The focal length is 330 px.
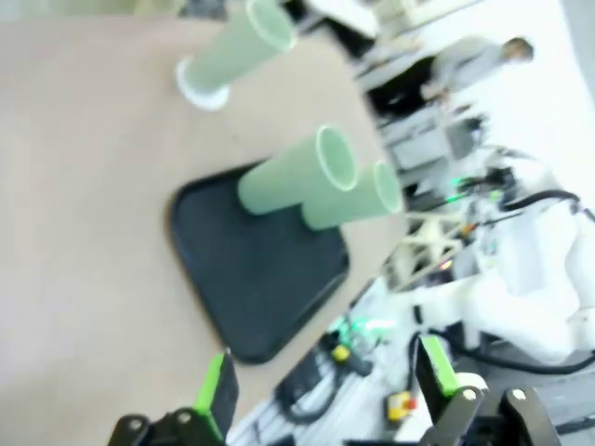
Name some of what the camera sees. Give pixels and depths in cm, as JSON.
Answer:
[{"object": "lacy white coaster", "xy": [206, 96], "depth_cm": 47.3}]

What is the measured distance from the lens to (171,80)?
0.425 m

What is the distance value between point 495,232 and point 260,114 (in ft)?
7.914

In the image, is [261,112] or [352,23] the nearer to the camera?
[261,112]

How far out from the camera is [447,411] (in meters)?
0.080

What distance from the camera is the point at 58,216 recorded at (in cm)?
28.5

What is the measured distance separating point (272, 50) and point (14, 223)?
0.359 metres

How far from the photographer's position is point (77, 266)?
29.6 centimetres

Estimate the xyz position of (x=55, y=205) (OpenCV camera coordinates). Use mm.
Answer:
(-259, -37, 284)

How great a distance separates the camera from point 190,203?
0.422m

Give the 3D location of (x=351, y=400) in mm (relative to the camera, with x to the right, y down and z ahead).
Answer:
(137, 447, 867)

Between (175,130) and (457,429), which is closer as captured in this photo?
(457,429)

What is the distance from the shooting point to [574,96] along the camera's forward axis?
2061 mm

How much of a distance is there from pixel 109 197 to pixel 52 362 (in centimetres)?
19.2

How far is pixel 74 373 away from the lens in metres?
0.267

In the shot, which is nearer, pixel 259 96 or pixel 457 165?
pixel 259 96

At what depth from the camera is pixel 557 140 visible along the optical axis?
2.299 m

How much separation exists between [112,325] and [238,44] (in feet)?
1.213
